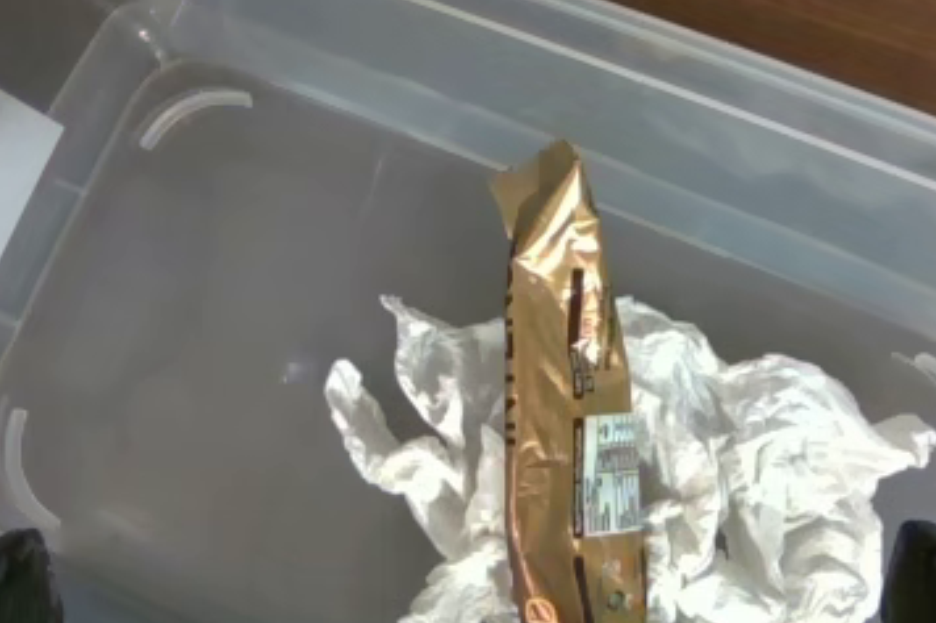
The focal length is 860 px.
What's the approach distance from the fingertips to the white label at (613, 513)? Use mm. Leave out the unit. 94
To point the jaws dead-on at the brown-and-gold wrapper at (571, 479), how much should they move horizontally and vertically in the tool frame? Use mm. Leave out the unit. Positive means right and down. (24, 66)
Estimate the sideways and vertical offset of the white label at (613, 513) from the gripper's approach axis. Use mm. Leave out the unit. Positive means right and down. (35, 77)
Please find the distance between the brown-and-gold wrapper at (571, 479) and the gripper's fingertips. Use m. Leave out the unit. 0.118
